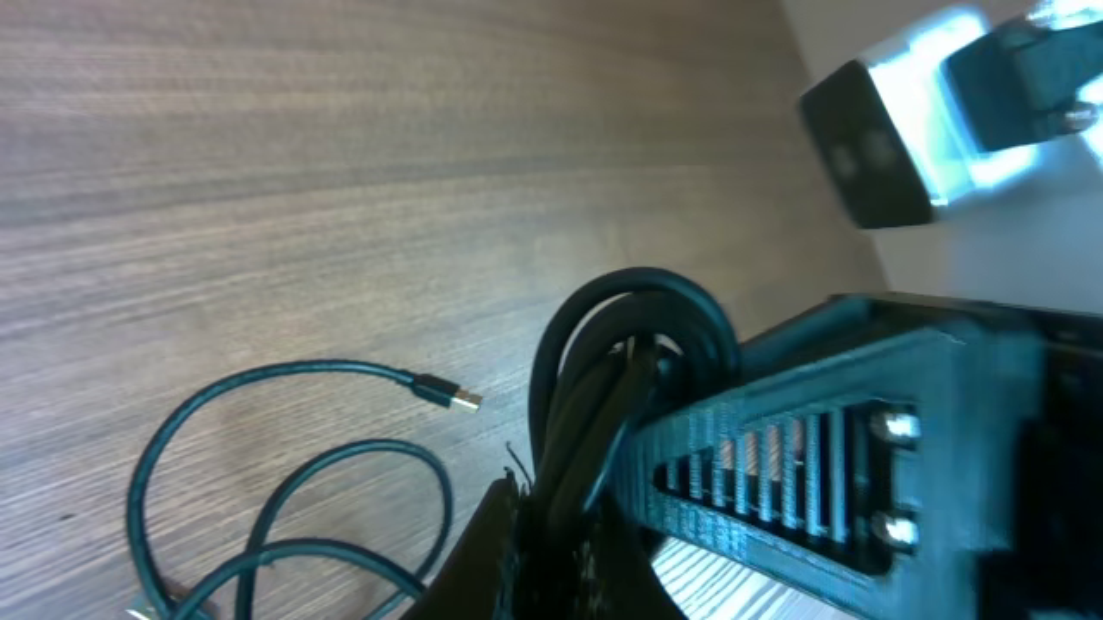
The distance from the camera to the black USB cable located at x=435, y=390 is 346 millimetres.
